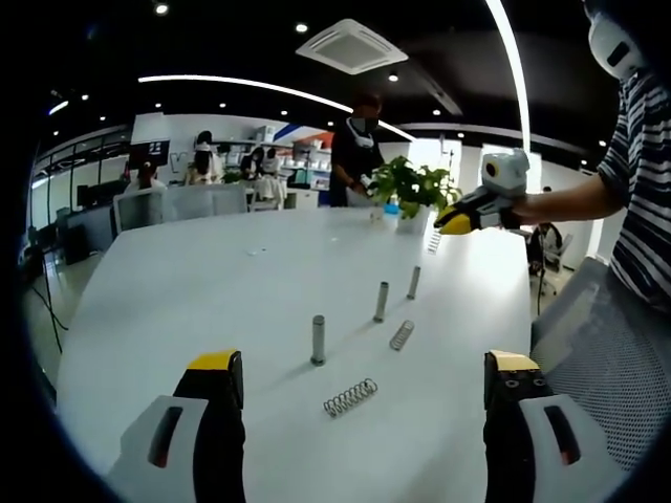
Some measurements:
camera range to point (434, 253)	67.1 cm
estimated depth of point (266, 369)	19.4 cm
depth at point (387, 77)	268.6 cm
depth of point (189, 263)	39.2 cm
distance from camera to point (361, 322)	29.9 cm
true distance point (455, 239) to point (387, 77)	335.8 cm
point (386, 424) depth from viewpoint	15.0 cm
